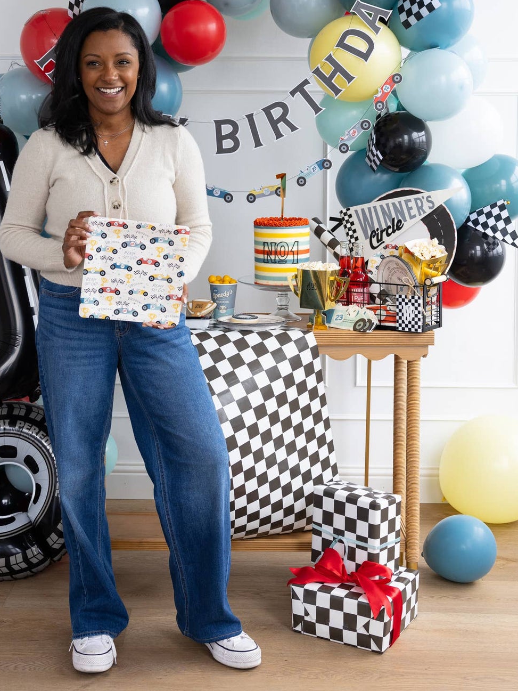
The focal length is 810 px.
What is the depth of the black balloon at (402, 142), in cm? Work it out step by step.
Edges: (367, 143), (431, 143)
Actual size ≈ 17.7 cm
Size in the image = 431 - 367 = 64 px
Depth = focal length * actual size / size in the image = 810 * 17.7 / 64 = 224.0 cm
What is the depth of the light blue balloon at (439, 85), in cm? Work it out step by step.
Edges: (396, 86), (473, 86)
Actual size ≈ 21.1 cm
Size in the image = 473 - 396 = 77 px
Depth = focal length * actual size / size in the image = 810 * 21.1 / 77 = 222.0 cm
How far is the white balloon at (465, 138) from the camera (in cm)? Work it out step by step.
Edges: (428, 125), (503, 125)
Actual size ≈ 21.9 cm
Size in the image = 503 - 428 = 75 px
Depth = focal length * actual size / size in the image = 810 * 21.9 / 75 = 236.5 cm
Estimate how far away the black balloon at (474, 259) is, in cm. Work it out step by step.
Edges: (474, 228), (462, 285)
Actual size ≈ 16.9 cm
Size in the image = sqrt((474 - 462)^2 + (285 - 228)^2) = 58 px
Depth = focal length * actual size / size in the image = 810 * 16.9 / 58 = 236.0 cm
